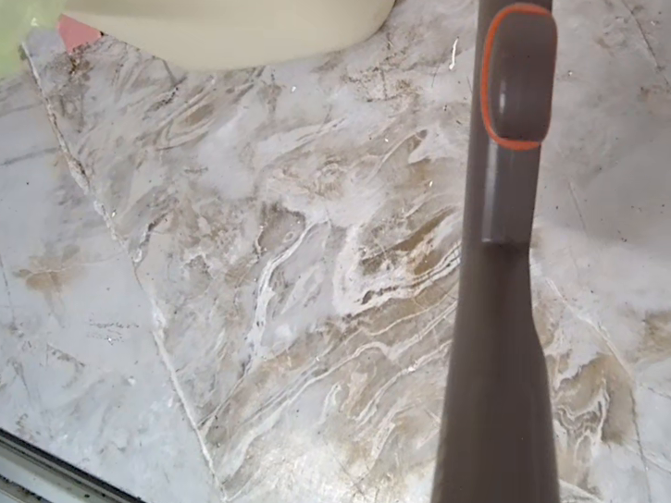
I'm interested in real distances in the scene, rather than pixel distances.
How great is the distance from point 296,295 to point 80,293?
167mm

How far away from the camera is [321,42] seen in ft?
1.26

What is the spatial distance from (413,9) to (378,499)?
28.0cm

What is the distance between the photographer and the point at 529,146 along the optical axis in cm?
13.7

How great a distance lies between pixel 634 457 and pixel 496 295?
0.755 ft

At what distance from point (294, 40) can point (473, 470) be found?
32.2cm

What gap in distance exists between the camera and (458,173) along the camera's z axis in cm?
36.6

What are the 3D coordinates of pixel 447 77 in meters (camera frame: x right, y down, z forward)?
(0.070, -0.101, 0.375)

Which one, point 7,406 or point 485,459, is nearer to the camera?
point 485,459

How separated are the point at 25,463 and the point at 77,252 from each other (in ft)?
0.45

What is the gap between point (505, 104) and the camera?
13.3cm

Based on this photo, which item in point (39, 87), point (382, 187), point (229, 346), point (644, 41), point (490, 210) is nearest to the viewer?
point (490, 210)

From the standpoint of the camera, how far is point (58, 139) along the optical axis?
51.3cm

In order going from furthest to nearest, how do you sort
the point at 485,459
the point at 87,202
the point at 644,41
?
the point at 87,202 → the point at 644,41 → the point at 485,459

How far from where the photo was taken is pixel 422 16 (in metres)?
0.39

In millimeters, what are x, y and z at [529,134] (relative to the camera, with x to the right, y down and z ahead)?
(44, -25, 135)

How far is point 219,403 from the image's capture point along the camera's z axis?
427 mm

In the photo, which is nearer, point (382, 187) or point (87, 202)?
point (382, 187)

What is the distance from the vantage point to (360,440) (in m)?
0.38

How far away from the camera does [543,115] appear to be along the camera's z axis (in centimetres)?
13.3

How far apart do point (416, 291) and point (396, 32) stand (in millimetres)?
155

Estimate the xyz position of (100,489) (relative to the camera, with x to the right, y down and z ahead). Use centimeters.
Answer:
(-14.6, 14.5, 46.7)
